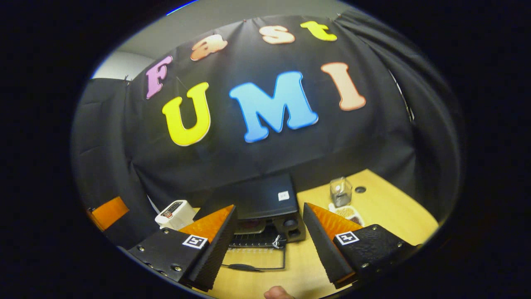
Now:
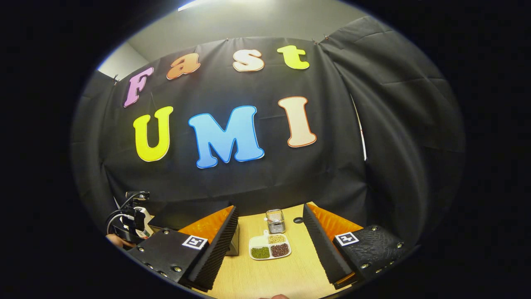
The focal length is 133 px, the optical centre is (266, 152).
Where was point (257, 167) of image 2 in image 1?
[312, 134]
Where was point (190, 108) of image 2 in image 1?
[227, 81]
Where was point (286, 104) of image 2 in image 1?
[329, 69]
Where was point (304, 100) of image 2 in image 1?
[345, 66]
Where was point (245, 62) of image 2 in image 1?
[275, 36]
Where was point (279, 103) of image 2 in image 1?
[322, 68]
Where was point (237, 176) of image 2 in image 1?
[291, 146]
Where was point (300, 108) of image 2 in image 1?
[343, 73]
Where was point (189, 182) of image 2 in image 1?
[237, 159]
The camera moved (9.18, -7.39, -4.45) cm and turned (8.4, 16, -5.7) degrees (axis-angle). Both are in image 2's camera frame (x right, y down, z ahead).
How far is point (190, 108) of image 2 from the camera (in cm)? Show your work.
In image 1: (227, 81)
Lens distortion: too large to triangulate
Estimated depth ~ 55.5 cm
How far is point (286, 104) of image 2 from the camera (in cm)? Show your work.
In image 1: (329, 69)
Lens distortion: too large to triangulate
Estimated depth ~ 63.5 cm
